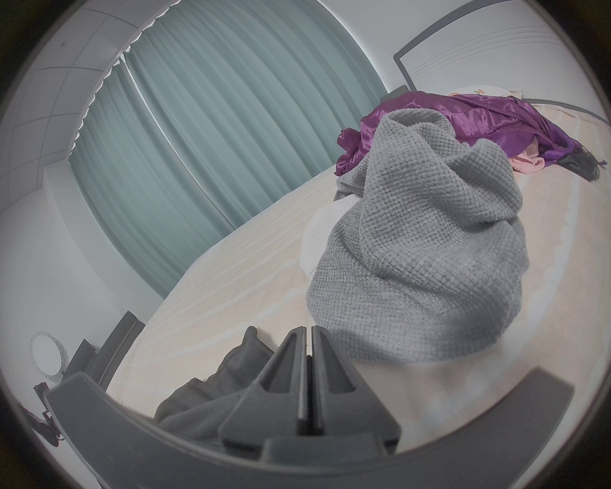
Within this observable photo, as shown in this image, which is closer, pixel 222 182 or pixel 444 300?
pixel 444 300

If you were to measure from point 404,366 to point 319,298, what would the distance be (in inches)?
3.09

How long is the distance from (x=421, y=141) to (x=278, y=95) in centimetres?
133.4

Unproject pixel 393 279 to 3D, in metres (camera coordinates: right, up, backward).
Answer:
(0.049, -0.019, -0.084)

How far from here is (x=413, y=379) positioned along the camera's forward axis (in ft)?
0.222

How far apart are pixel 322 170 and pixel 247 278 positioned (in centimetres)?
110.8

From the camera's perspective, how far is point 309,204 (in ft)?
1.552

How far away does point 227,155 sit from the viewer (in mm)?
1094

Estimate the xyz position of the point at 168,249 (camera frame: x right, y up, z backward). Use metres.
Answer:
(-1.473, -0.049, -1.453)

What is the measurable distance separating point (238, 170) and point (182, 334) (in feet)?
3.903

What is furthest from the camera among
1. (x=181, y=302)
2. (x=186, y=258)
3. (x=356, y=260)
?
(x=186, y=258)

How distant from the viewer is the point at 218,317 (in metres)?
0.250

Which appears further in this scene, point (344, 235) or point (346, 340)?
point (344, 235)

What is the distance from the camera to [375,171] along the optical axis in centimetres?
8.7

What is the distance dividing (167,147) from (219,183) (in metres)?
0.597

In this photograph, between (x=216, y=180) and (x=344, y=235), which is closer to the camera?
(x=344, y=235)

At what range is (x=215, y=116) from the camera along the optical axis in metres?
0.940

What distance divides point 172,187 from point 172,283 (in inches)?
47.68

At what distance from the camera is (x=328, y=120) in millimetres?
1031

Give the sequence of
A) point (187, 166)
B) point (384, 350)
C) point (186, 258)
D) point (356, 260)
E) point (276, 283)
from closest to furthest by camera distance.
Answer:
1. point (384, 350)
2. point (356, 260)
3. point (276, 283)
4. point (187, 166)
5. point (186, 258)

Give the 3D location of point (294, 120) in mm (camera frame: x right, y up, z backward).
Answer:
(-78, 893, -1019)

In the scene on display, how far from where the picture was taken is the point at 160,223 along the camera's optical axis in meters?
1.317

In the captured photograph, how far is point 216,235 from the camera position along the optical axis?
1390 mm
